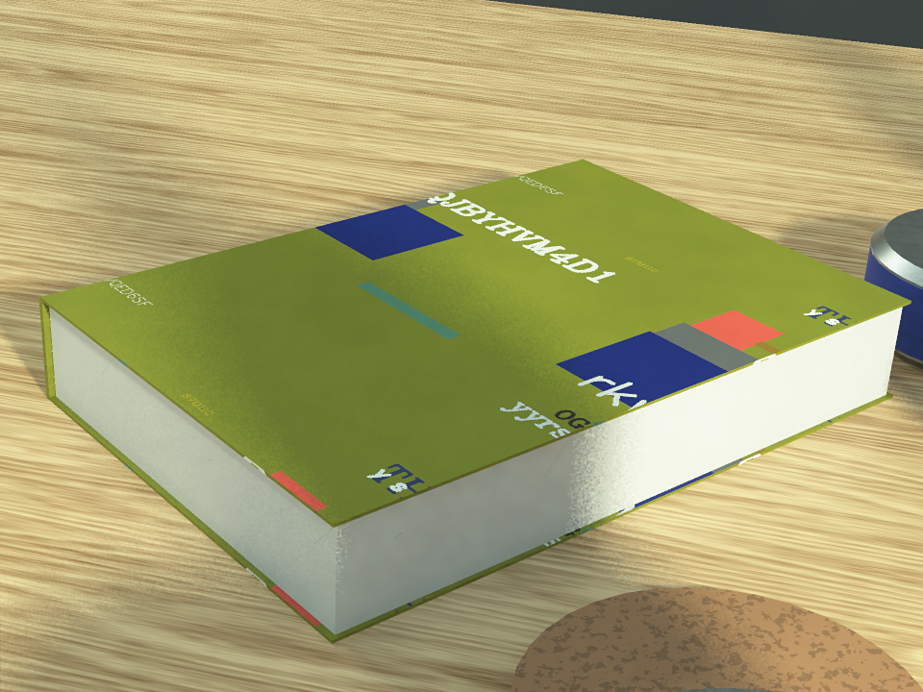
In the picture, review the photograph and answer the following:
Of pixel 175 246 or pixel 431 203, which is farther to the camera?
pixel 175 246

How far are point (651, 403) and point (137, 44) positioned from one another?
494 millimetres

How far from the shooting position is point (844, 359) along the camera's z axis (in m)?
0.509

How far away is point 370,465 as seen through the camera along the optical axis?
0.411 m

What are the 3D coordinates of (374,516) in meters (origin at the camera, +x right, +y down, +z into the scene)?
(-0.021, 0.042, 0.397)

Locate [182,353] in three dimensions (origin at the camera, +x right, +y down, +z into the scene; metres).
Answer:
(-0.080, 0.002, 0.462)

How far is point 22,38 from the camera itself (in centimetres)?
85.3

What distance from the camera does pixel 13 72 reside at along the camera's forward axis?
0.801 metres

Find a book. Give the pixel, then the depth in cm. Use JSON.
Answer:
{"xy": [460, 379], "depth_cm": 45.6}

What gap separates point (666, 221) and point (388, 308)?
12.5 cm

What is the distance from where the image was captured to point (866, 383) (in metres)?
0.523

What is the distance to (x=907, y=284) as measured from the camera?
54.5 centimetres

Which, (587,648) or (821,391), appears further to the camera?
(821,391)

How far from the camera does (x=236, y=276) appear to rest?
511 millimetres

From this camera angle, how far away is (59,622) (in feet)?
1.329

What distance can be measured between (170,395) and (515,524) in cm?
10.0

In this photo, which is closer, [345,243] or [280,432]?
[280,432]

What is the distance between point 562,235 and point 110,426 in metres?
0.169
